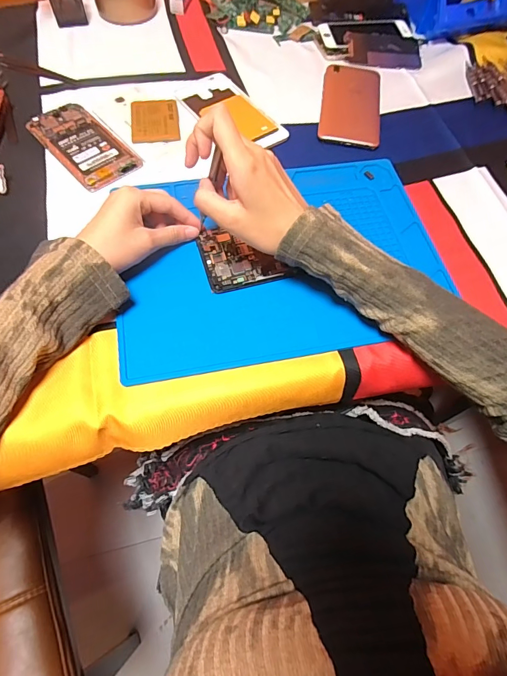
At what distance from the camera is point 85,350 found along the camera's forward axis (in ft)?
1.11

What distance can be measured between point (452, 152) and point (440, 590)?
1.500 feet

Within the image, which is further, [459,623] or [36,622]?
[36,622]

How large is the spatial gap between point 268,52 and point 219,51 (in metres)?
0.07

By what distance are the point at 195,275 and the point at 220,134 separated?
132 mm

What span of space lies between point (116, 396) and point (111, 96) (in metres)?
0.40

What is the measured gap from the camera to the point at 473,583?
11.80 inches

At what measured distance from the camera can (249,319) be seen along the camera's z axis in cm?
37.3

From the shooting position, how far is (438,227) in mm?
432

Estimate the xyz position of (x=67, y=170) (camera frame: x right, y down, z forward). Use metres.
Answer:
(-0.206, -0.186, 0.432)

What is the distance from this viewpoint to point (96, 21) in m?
0.58

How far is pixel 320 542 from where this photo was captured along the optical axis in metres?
0.32

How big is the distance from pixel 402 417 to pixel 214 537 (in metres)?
0.26

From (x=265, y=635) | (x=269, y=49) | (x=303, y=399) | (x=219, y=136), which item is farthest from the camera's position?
(x=269, y=49)

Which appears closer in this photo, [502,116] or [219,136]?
[219,136]

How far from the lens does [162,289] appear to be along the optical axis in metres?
0.37

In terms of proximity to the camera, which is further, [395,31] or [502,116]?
[395,31]

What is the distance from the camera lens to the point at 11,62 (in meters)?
0.51

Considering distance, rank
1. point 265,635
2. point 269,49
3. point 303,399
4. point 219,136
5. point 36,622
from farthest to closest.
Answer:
point 269,49, point 36,622, point 303,399, point 219,136, point 265,635

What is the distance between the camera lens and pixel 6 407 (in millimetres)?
291

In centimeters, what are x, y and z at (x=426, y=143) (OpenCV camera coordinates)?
(21.4, -24.1, 48.3)

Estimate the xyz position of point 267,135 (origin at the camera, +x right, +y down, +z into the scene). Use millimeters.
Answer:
(17, -244, 469)

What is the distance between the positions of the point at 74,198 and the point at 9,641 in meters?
0.55
